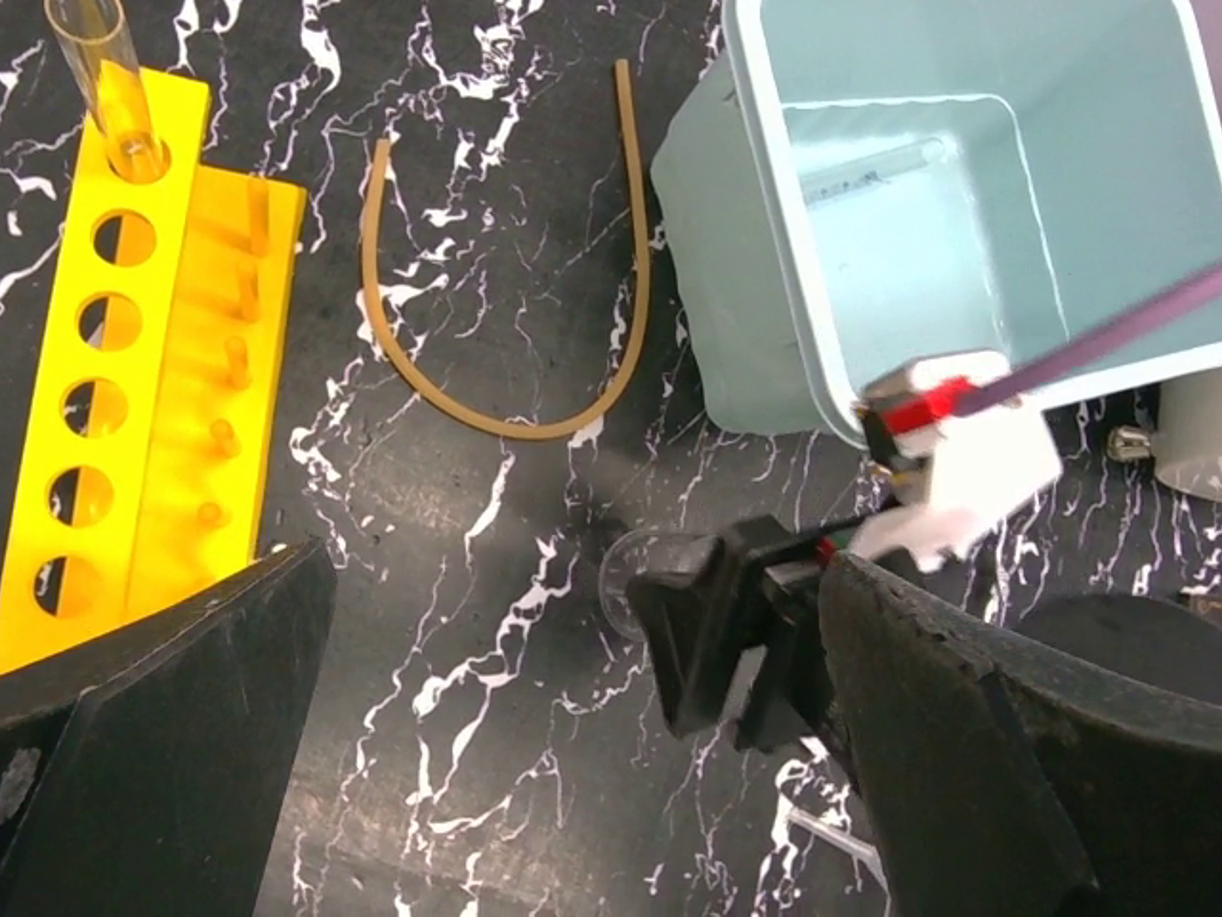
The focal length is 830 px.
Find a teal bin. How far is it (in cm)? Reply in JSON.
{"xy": [944, 172], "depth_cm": 55.3}
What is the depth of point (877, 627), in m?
0.120
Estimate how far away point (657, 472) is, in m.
0.464
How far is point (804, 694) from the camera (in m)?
0.276
